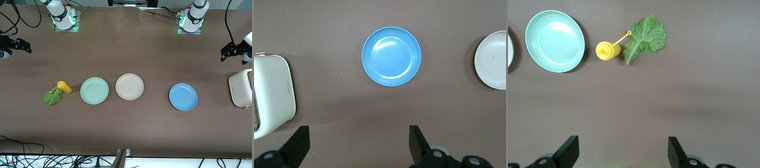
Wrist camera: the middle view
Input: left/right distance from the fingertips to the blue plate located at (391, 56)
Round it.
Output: Right by 8 cm
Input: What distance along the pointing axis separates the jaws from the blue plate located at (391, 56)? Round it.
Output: 42 cm
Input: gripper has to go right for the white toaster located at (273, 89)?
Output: No
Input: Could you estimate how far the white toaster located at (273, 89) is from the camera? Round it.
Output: 48 cm
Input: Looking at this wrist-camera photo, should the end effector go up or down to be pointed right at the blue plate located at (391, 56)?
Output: Up
